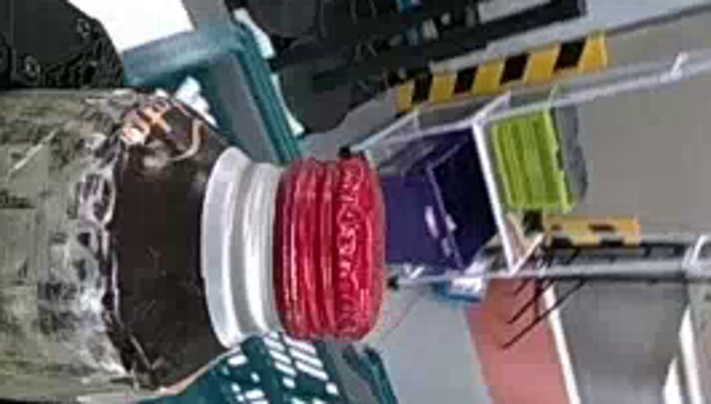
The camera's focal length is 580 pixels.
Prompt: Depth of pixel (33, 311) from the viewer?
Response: about 11.4 cm

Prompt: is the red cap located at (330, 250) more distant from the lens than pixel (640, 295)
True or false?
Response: false

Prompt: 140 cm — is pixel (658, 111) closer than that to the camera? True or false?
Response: false

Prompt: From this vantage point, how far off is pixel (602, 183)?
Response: about 206.6 cm

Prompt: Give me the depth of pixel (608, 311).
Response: about 326.8 cm

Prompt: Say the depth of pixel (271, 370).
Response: about 52.3 cm

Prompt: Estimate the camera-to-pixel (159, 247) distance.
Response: about 11.8 cm

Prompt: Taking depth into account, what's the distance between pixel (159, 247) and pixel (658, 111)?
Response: about 203.8 cm

